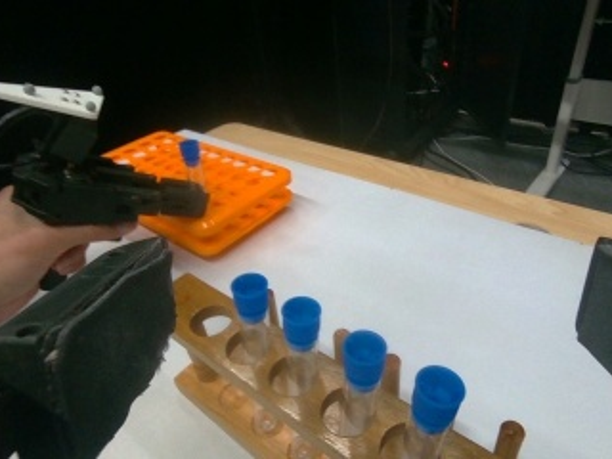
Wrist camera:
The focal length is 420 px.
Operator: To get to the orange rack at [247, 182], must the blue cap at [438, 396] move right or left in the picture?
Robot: Left.
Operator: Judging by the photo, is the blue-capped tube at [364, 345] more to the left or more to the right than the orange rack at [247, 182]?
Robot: Right.
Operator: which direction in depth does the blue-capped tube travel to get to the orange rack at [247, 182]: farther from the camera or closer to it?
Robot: Farther.
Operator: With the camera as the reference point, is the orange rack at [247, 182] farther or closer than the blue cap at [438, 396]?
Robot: Farther.
